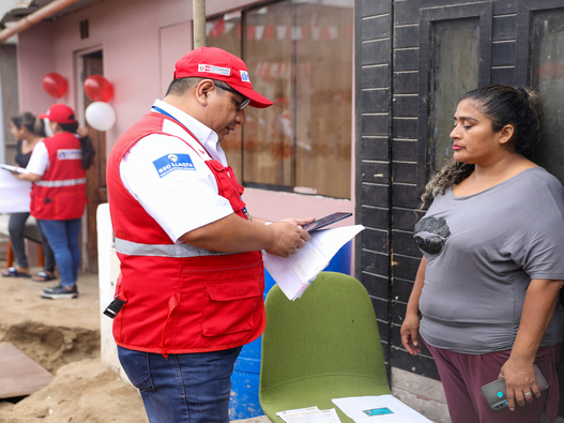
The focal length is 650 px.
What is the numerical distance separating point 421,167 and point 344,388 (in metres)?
1.12

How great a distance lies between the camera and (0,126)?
901 centimetres

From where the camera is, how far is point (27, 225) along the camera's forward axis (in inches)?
316

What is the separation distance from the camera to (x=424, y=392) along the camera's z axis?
3.25 metres

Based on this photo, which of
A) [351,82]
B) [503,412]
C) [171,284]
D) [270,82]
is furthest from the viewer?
[270,82]

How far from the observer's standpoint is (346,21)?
166 inches

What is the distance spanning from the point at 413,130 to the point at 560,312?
1.16 m

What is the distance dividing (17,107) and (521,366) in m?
8.72

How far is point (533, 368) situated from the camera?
224 cm

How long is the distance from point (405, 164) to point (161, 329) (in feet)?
5.63

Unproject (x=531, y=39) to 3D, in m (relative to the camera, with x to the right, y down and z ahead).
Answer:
(1.04, -0.72, 2.66)

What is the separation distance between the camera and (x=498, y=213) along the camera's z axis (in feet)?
7.38

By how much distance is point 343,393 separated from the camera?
2.80 meters

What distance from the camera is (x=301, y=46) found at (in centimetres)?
466

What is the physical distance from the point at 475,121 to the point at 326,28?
2.27 meters

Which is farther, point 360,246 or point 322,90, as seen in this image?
point 322,90

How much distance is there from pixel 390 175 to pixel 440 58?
64 cm

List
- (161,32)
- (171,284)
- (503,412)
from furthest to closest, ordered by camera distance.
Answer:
(161,32) → (503,412) → (171,284)

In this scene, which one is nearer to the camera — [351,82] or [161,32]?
[351,82]

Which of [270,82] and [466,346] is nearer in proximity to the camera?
[466,346]

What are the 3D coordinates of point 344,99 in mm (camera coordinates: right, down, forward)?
(415, -750, 4298)

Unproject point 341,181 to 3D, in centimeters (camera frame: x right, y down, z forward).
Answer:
(41, -20, 436)

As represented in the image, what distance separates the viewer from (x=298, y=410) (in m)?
2.60
